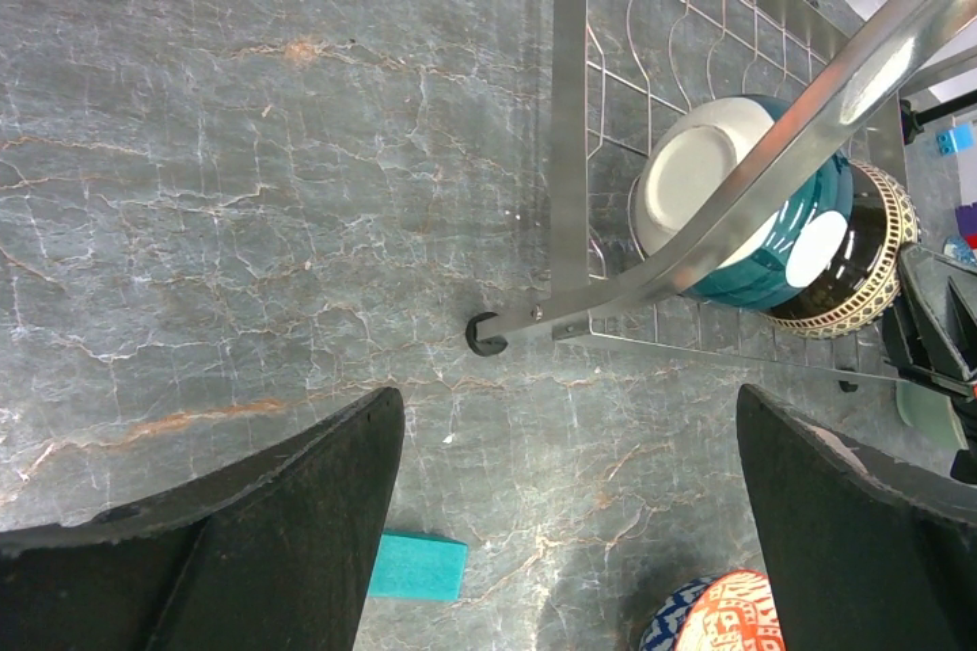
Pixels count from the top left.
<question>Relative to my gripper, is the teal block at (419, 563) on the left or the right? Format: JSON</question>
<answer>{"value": "left"}</answer>
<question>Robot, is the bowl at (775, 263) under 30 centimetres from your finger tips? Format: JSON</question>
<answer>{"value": true}</answer>
